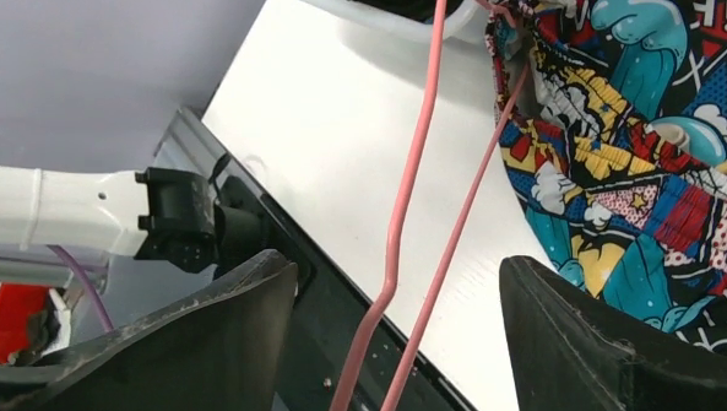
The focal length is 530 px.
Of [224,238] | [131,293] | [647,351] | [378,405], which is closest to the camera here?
[647,351]

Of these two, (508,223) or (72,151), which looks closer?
(508,223)

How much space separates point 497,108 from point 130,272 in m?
0.596

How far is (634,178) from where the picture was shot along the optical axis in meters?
0.333

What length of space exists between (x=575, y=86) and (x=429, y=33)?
0.111m

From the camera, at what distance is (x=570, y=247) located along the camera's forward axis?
37.1 centimetres

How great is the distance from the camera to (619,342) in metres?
0.077

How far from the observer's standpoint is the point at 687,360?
0.219ft

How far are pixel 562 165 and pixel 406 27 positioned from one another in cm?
15.5

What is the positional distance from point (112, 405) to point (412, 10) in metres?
0.395

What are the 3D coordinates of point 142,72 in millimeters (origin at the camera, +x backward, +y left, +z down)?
(-727, 294, -178)

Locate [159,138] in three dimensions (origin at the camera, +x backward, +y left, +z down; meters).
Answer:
(-0.796, 0.295, -0.099)

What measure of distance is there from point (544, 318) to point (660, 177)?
27.2 cm

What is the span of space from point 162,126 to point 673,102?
0.670 meters

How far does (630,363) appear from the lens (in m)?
0.066

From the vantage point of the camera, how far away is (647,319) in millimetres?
321

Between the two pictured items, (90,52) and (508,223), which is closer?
(508,223)

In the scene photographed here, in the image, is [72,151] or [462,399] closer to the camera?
[462,399]

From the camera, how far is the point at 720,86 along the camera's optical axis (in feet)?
1.100

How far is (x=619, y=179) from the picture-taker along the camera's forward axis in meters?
0.340

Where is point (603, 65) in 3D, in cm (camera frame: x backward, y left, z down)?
(-37.7, -17.9, -10.4)

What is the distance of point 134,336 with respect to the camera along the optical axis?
8.5cm

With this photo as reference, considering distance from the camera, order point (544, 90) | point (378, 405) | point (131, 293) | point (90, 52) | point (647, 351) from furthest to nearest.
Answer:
1. point (131, 293)
2. point (90, 52)
3. point (378, 405)
4. point (544, 90)
5. point (647, 351)
